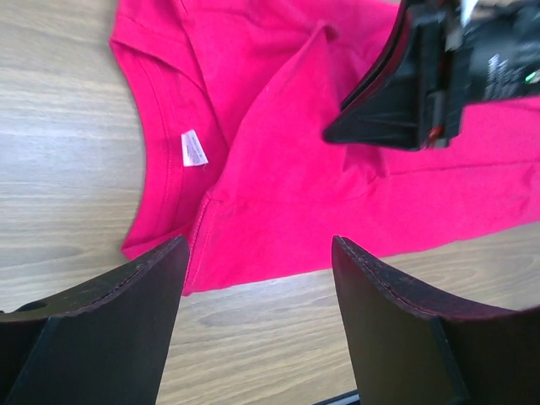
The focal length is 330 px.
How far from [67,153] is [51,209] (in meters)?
0.04

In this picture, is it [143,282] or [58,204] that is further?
[58,204]

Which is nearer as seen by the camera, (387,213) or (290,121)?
(290,121)

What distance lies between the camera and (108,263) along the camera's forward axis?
0.24 meters

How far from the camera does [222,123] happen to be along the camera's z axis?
26.9 cm

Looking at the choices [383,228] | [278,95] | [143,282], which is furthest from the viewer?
[383,228]

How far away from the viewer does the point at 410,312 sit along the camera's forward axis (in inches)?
2.71

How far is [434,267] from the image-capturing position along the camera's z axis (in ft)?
1.36

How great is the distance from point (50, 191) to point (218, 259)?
0.430 feet

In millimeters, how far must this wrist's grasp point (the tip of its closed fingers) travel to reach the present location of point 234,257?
137

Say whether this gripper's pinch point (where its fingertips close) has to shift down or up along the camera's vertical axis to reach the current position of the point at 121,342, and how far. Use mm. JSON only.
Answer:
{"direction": "down", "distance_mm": 20}

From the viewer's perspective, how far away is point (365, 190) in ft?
1.10

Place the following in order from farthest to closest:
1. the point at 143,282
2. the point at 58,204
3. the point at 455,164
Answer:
the point at 455,164 > the point at 58,204 > the point at 143,282

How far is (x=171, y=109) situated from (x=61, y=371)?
0.22 meters

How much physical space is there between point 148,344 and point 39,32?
0.738 feet

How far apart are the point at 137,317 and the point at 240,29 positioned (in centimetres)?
24.0

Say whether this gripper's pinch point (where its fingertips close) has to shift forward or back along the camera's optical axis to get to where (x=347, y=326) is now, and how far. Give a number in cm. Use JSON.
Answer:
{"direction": "back", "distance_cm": 2.1}

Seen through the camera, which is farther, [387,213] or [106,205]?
[387,213]

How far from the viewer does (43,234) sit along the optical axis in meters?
0.22

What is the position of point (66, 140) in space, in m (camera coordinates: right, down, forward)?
(-0.143, -0.046, 0.227)

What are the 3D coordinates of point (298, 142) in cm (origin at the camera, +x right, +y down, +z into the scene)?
(2.3, -5.7, 29.0)

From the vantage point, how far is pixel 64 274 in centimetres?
23.2

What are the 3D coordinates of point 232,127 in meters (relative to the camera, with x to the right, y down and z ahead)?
(-0.033, -0.066, 0.273)

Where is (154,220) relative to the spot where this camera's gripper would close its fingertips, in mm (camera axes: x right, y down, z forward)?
(-85, -6, 104)

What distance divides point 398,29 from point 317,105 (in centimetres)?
8.6

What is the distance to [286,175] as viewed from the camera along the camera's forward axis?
29.0cm

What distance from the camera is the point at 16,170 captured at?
8.47 inches
